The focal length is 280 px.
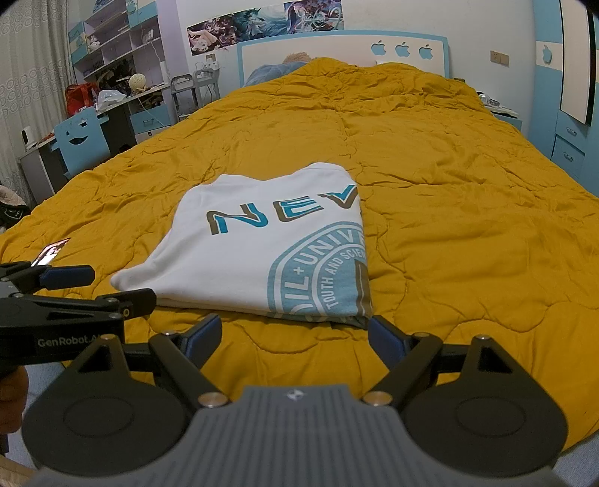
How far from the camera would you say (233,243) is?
29.4cm

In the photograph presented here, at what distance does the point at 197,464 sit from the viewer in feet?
0.130

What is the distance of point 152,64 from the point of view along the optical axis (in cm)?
175.5

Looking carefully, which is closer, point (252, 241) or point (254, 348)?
point (254, 348)

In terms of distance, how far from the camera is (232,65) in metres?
1.815

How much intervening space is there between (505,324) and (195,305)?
27.5 centimetres

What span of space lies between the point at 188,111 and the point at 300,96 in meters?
1.083

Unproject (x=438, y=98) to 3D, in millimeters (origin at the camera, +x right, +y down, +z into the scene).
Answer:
(726, -794, 1130)

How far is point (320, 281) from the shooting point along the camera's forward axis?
0.806ft

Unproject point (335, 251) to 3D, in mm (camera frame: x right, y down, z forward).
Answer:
(39, -3, 272)

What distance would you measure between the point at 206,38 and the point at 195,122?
1.414 m

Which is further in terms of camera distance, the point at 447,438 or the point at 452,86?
the point at 452,86

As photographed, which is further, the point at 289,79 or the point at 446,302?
the point at 289,79

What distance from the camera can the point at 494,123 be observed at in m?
0.808

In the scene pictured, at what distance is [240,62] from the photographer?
1769 mm

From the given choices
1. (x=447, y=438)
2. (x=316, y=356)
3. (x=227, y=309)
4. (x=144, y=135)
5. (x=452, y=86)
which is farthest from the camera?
(x=144, y=135)

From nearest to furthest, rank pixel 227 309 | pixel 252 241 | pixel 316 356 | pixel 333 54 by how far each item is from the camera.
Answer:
1. pixel 316 356
2. pixel 227 309
3. pixel 252 241
4. pixel 333 54

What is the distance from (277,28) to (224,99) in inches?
38.97

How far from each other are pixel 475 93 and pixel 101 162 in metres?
2.524

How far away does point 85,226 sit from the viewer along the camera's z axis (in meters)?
0.442

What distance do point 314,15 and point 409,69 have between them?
0.832 metres

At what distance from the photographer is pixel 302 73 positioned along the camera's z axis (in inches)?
53.94

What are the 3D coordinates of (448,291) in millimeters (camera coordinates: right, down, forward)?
(139, 34, 227)
